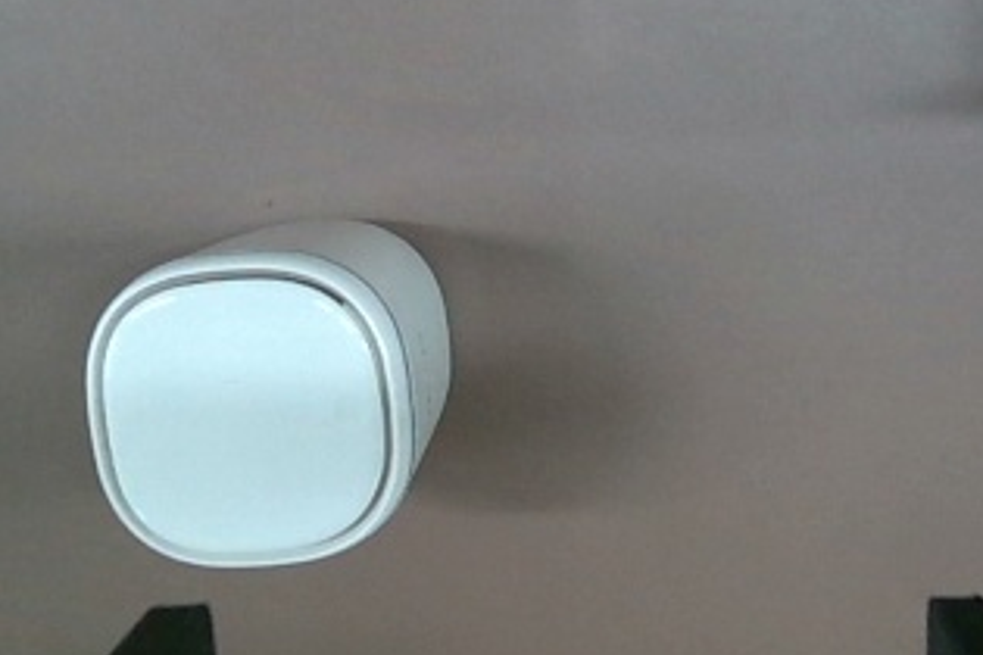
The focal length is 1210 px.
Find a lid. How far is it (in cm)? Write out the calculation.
Position in the image: (248, 441)
Opposite edges: (95, 423), (394, 413)
Size in pixels = sqrt((394 - 95)**2 + (423 - 413)**2) = 299 px
True size ~ 12.4 cm
Depth = focal length * true size / size in pixels = 1210 * 12.4 / 299 = 50.2 cm
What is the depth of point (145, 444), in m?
0.489
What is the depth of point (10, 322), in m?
0.624
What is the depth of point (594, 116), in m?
0.603
